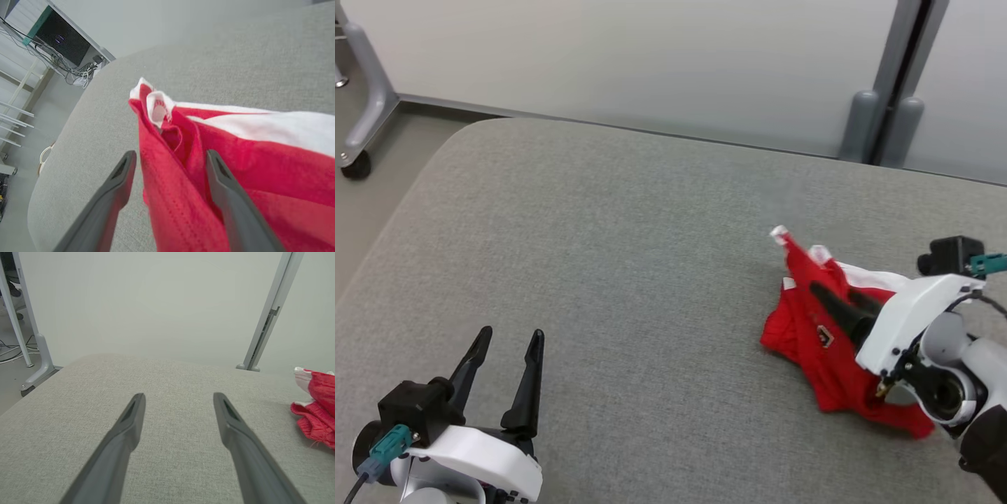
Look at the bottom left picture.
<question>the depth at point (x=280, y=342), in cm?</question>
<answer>68.6 cm</answer>
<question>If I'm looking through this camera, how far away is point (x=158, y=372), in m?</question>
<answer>0.390 m</answer>
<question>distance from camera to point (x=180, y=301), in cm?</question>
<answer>67.1 cm</answer>
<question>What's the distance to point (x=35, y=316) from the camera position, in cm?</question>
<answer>76.4 cm</answer>
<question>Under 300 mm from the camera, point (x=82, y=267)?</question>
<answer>no</answer>
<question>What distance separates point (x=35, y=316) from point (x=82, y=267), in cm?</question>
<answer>30.9 cm</answer>
